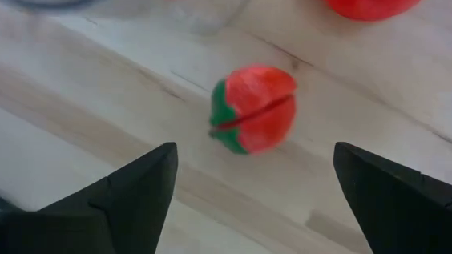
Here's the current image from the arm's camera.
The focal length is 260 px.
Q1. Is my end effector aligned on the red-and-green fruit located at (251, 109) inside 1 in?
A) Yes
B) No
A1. A

